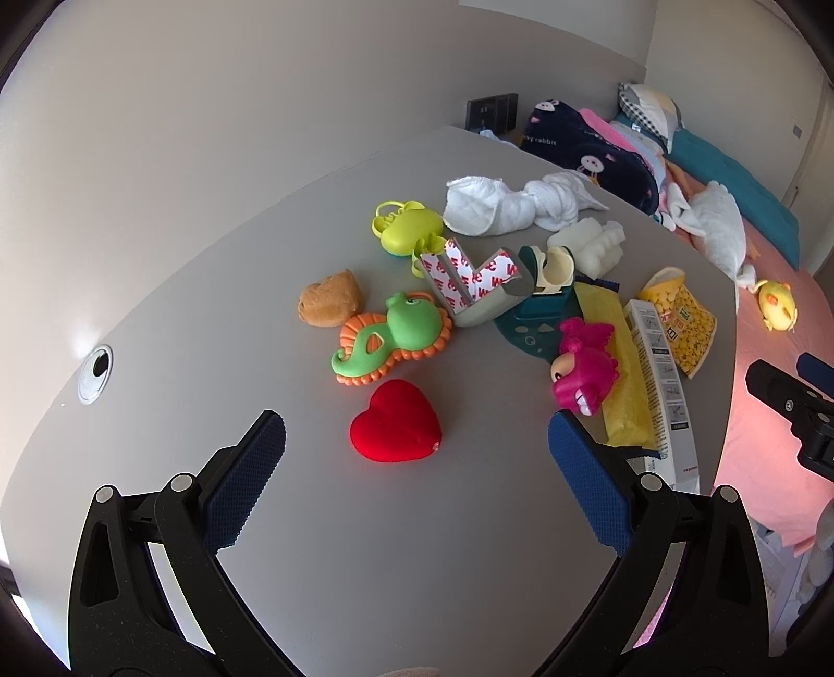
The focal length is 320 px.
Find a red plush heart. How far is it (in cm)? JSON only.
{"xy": [397, 426], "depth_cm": 16.3}
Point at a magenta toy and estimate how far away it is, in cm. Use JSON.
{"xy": [583, 372], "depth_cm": 16.4}
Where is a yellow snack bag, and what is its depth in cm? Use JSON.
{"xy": [687, 323], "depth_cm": 21.2}
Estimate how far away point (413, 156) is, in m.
0.374
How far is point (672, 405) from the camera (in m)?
0.158
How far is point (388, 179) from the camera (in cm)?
33.7
